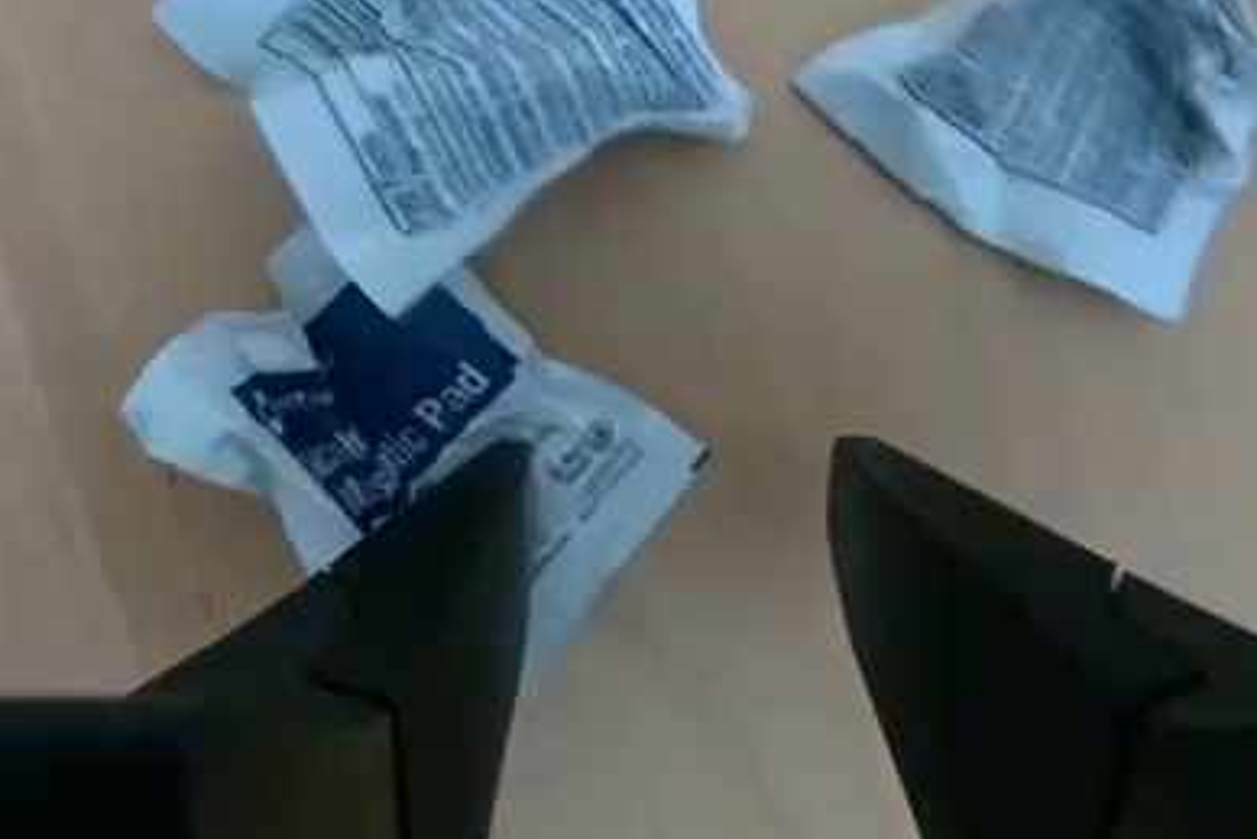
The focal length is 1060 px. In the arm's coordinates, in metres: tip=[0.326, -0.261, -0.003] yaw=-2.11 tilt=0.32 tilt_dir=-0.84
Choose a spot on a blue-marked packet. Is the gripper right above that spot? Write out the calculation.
Blue-marked packet: pixel (584, 474)
Where the gripper would land: (668, 478)
Gap right in the image ≈ -0.009 m
Gap up in the image ≈ 0.001 m
Image right, in the arm's axes = (cos(yaw), sin(yaw)) = (cos(-2.11), sin(-2.11)) = (-0.513, -0.858)
Image up, in the arm's axes = (-sin(yaw), cos(yaw)) = (0.858, -0.513)
Move = gap right · image right + gap up · image up = -0.009 · (-0.513, -0.858) + 0.001 · (0.858, -0.513) = (0.005, 0.007) m
New position = tip + move = (0.326, -0.261) + (0.005, 0.007) = (0.331, -0.254) m
Length of the move = √(0.005² + 0.007²) = 0.009 m
Lined up (within 0.02 m)? 0.009 < 0.02, so yes
